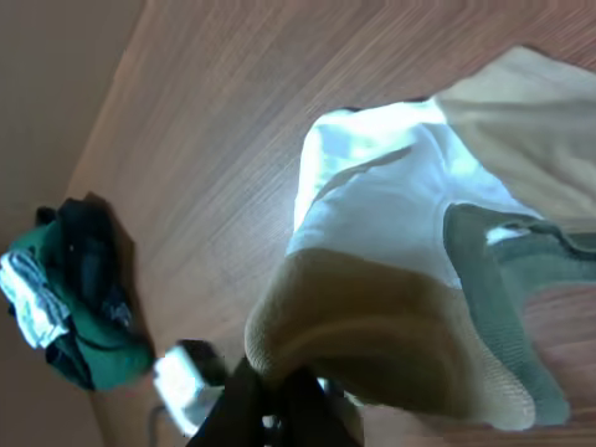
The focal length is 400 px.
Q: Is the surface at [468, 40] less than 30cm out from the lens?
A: yes
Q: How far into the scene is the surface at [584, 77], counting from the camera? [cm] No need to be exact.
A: 20cm
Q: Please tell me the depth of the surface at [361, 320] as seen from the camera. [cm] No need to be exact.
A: 11cm
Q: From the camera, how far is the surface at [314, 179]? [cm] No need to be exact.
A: 31cm
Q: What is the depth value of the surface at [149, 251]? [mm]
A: 553mm
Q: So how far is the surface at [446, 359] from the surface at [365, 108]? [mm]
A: 204mm
